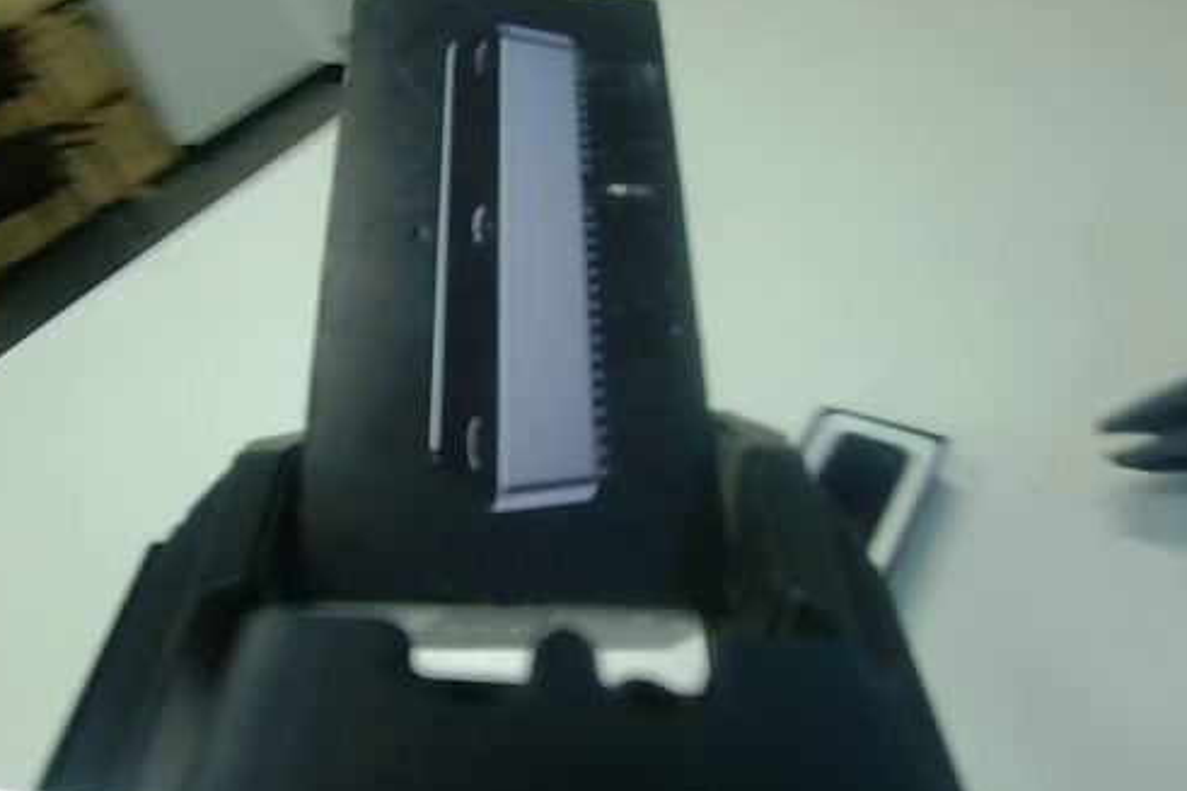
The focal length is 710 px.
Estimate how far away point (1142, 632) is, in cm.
23.2
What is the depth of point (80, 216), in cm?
215.6
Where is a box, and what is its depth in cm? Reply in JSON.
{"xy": [873, 472], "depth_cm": 26.8}
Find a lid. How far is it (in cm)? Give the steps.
Position in the image: (513, 276)
Edges: (321, 287), (693, 301)
Apparent size = sqrt((693 - 321)^2 + (301 - 287)^2) = 372 px
Actual size ≈ 5.4 cm
Distance from the camera = focal length * actual size / apparent size = 710 * 5.4 / 372 = 10.3 cm
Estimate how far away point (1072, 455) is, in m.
0.277
